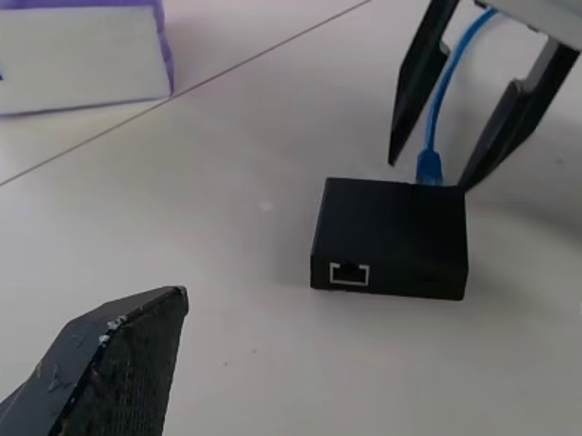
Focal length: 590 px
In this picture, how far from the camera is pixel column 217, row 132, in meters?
approx. 0.260 m
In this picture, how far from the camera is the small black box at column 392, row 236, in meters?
approx. 0.193 m
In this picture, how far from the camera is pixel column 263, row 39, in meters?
approx. 0.315 m
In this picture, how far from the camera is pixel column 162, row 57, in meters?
approx. 0.265 m
